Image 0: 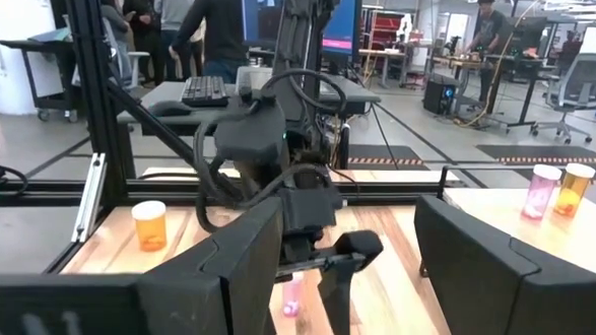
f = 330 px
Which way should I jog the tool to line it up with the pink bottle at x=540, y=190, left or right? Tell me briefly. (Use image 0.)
right
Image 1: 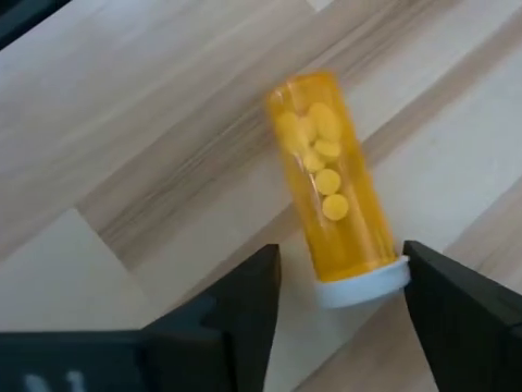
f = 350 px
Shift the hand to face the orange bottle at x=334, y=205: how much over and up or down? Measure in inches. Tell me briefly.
0.1 inches to the left and 0.8 inches up.
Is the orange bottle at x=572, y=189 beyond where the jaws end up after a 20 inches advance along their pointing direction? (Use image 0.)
no
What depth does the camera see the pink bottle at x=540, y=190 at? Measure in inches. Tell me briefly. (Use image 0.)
Approximately 14.8 inches.
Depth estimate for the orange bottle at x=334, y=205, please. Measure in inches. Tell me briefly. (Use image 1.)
3.7 inches from the camera.
